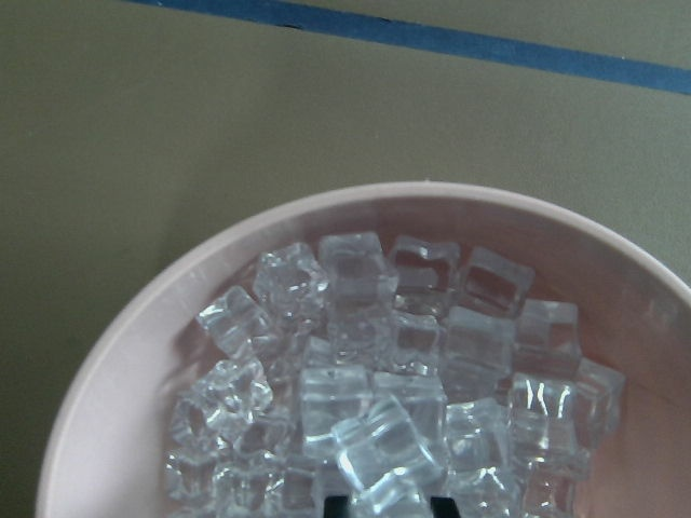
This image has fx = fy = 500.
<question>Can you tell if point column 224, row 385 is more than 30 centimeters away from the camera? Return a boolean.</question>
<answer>false</answer>
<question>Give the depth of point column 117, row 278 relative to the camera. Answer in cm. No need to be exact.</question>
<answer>about 22 centimeters</answer>
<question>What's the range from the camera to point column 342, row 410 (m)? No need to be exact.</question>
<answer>about 0.17 meters</answer>
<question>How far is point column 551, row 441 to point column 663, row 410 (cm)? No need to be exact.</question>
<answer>about 4 centimeters</answer>
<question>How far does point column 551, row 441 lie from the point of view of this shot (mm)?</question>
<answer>about 174 millimeters</answer>
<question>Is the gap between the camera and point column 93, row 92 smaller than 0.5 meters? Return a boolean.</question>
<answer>true</answer>
